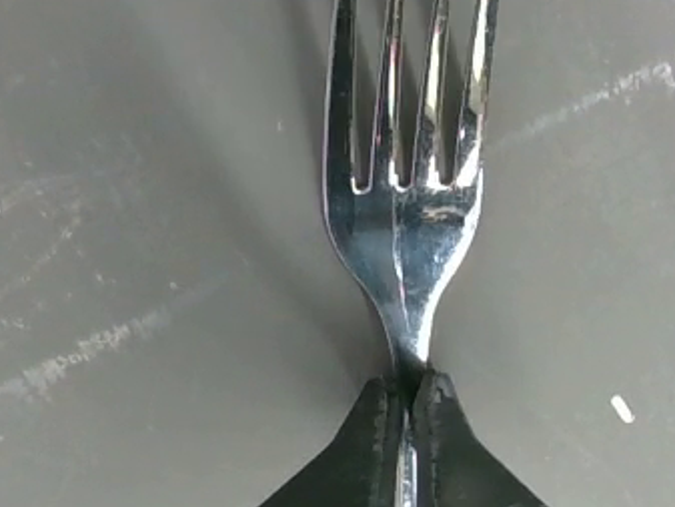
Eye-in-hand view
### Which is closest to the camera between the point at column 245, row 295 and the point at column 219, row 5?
the point at column 219, row 5

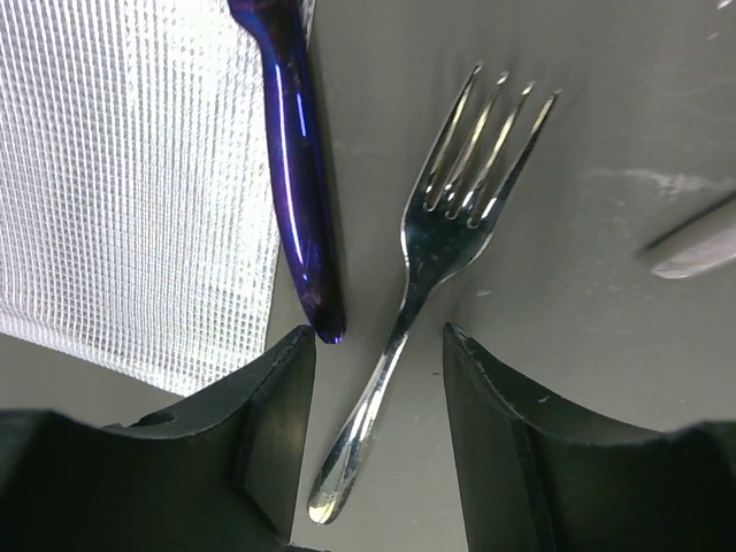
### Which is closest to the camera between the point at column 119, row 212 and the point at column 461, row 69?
the point at column 461, row 69

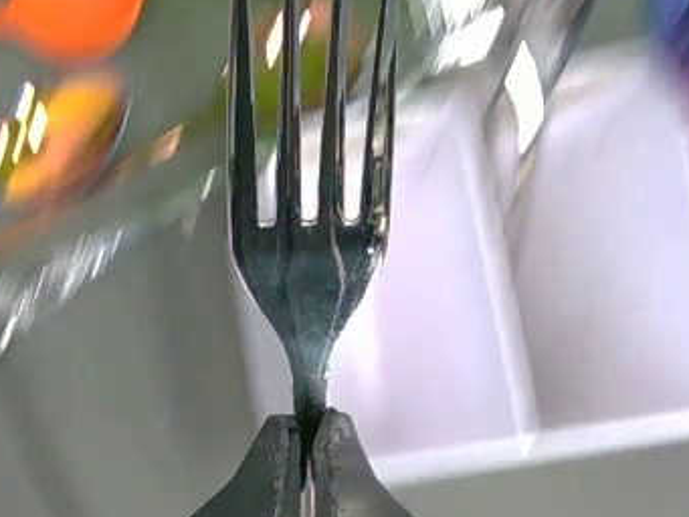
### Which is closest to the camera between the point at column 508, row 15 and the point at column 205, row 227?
the point at column 508, row 15

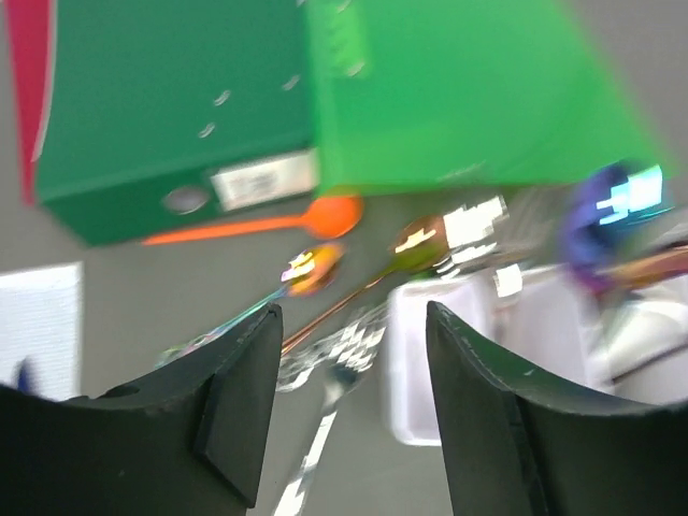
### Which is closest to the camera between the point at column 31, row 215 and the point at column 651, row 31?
the point at column 31, row 215

